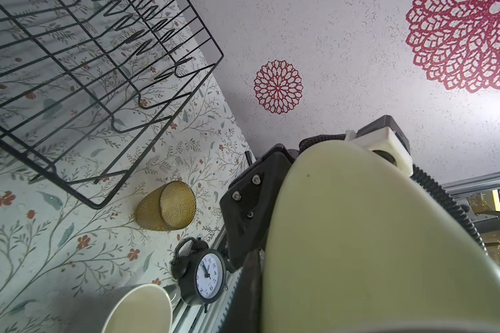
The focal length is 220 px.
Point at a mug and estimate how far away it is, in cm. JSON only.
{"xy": [131, 310], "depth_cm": 27.6}
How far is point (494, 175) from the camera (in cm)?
65.2
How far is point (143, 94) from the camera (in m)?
0.454
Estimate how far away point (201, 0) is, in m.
0.698
